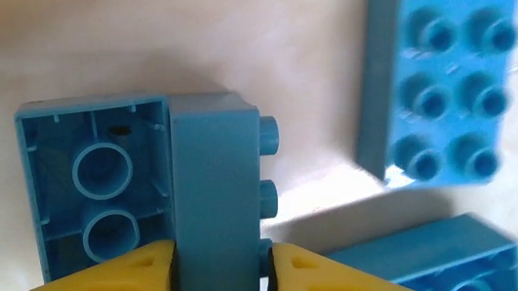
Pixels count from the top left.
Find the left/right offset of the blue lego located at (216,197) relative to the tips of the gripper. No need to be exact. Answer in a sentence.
The lateral offset of the blue lego located at (216,197) from the gripper fingertips is 2 mm to the left.

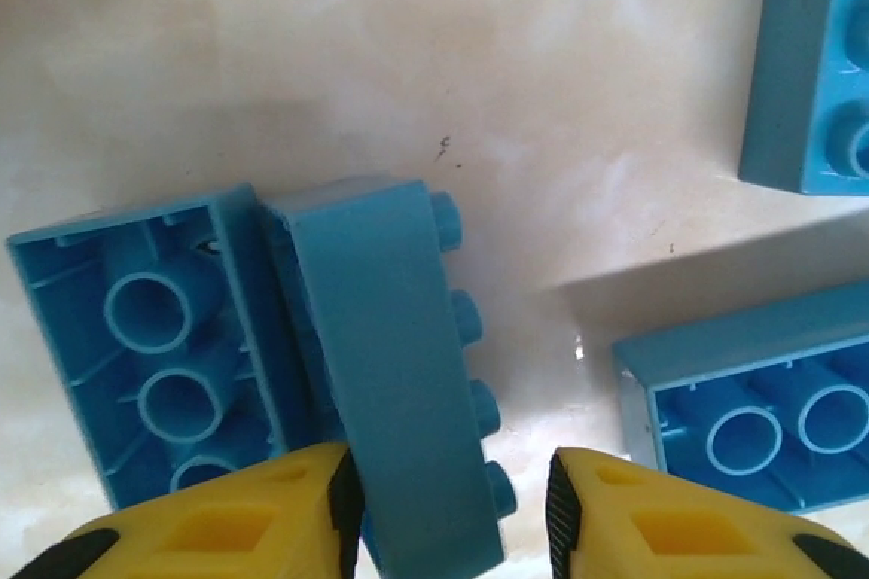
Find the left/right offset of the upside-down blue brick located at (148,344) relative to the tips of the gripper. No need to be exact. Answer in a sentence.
The lateral offset of the upside-down blue brick located at (148,344) from the gripper fingertips is 49 mm to the left.

